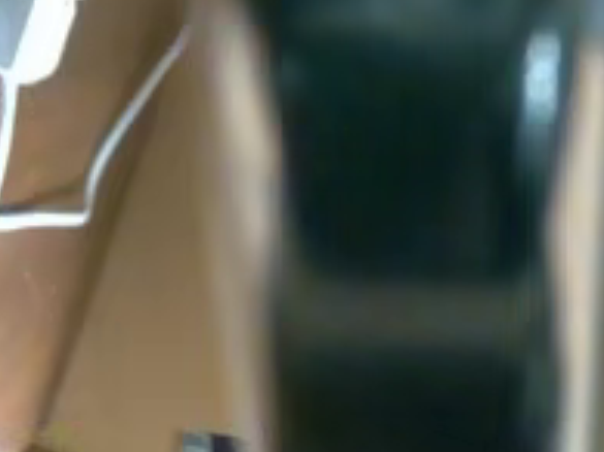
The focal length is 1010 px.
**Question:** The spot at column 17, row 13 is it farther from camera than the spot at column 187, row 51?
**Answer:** no

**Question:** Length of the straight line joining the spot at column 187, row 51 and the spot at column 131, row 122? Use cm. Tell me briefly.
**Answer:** Somewhere around 10.9 centimetres.

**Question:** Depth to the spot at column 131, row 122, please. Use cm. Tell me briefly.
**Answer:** Approximately 84.8 centimetres.

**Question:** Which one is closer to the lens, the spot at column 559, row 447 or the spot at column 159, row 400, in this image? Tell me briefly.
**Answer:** The spot at column 559, row 447 is closest.

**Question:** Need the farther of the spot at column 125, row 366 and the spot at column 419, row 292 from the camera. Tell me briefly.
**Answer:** The spot at column 125, row 366, it's more distant.

